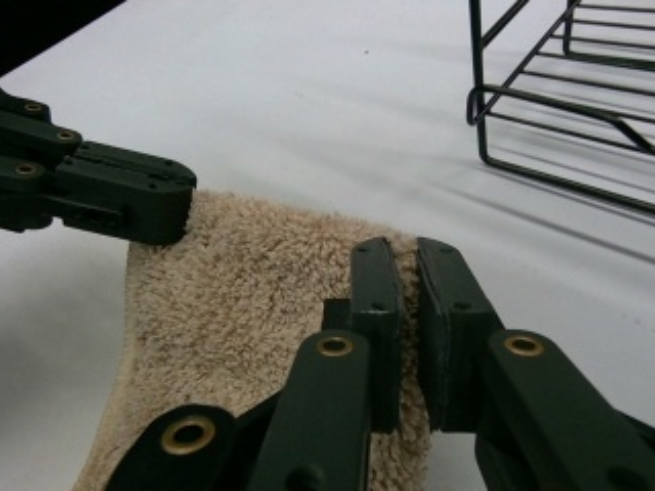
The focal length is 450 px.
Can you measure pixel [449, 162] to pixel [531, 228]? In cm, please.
Best guess: 6.1cm.

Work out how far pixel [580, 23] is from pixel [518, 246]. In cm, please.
It's about 19.2cm.

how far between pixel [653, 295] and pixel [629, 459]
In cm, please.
The distance is about 15.3cm.

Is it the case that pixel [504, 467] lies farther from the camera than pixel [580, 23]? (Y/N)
N

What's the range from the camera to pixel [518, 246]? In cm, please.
Looks like 19.5cm.

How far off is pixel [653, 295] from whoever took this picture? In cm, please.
Around 16.3cm.

